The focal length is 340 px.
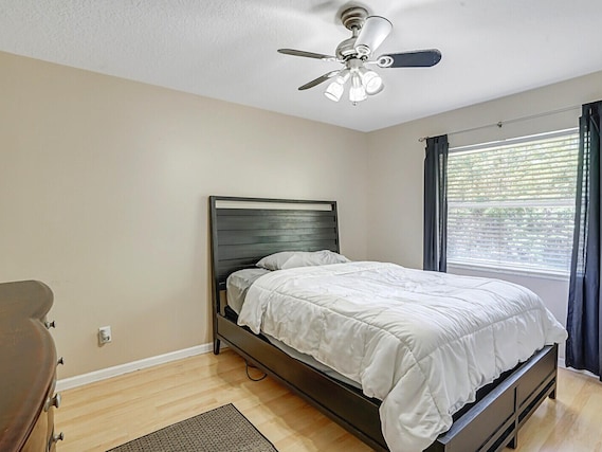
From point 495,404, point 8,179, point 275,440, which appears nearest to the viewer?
point 495,404

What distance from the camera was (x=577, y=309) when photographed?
2679 mm

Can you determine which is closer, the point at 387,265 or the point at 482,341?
the point at 482,341

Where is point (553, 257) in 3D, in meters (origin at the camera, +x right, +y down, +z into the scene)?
(2.18, 0.27, 2.90)

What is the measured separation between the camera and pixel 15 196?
7.60 feet

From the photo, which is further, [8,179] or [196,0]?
[8,179]

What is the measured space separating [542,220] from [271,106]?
9.00ft

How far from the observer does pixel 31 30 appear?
79.4 inches

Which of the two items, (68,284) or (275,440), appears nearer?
(275,440)

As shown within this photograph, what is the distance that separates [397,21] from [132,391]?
10.0 feet

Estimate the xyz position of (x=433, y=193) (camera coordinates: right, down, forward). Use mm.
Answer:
(1438, -358, 3657)

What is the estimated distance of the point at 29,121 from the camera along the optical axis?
7.75 feet

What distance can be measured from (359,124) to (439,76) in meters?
1.48

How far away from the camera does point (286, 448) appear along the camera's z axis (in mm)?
1872

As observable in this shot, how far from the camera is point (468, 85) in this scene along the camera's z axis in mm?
2893

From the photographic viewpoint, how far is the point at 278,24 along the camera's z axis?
197 centimetres

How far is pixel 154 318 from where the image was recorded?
2920mm

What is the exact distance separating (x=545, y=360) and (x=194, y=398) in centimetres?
234

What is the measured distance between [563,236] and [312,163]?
98.9 inches

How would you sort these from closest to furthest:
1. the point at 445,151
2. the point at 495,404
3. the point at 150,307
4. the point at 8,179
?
the point at 495,404 → the point at 8,179 → the point at 150,307 → the point at 445,151

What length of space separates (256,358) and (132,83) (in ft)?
7.93

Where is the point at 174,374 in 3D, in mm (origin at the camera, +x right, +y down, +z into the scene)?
(-1037, 1209, 2757)

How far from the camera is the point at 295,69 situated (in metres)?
2.58
